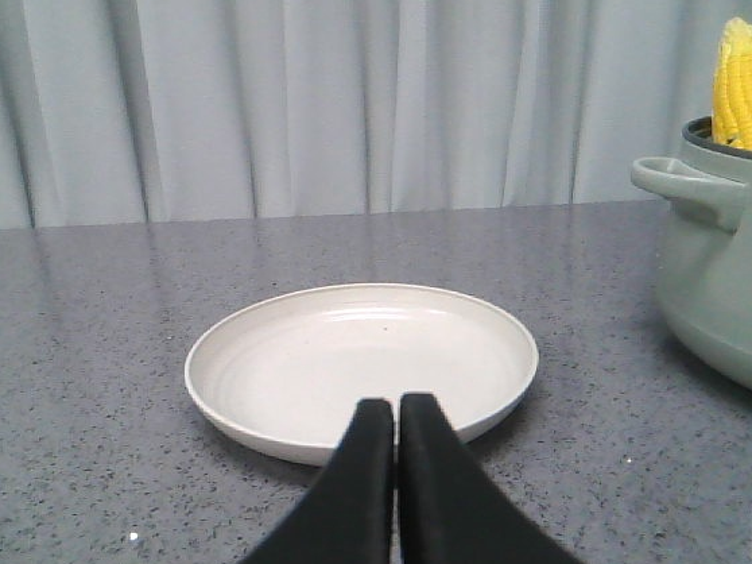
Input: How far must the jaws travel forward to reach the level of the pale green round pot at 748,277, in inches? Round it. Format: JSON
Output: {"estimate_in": 8}
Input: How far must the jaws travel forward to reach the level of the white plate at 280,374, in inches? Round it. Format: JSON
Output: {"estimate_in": 10}
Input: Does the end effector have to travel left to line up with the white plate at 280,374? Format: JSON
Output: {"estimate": true}
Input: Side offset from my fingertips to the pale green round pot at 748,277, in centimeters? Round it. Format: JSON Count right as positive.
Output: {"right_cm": 18}
